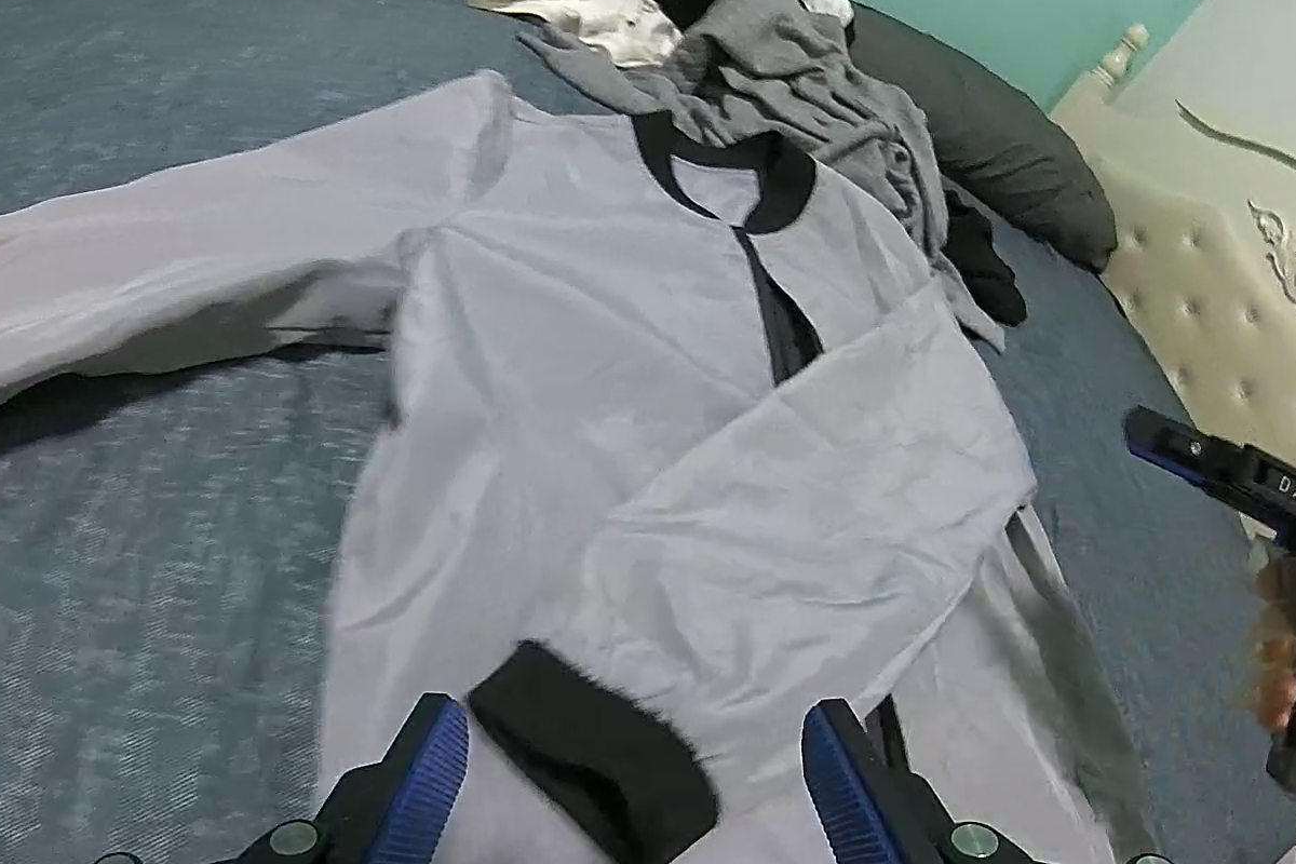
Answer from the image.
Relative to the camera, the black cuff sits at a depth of 216 mm.
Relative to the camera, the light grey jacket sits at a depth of 312 mm.
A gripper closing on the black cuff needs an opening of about 47 mm.
